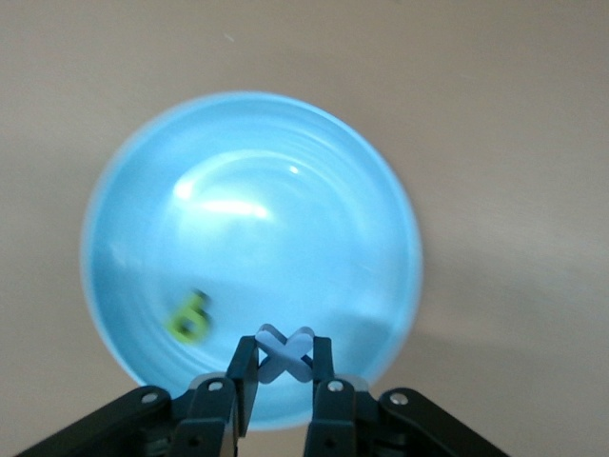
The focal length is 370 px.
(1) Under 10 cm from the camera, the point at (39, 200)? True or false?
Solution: false
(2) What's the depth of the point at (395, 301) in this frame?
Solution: 22 cm
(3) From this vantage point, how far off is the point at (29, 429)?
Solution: 26 cm
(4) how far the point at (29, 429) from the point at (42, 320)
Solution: 8 cm
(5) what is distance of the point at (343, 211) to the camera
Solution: 23 cm
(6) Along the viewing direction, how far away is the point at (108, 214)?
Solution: 22 cm
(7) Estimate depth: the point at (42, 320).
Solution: 25 cm
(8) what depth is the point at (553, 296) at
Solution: 23 cm
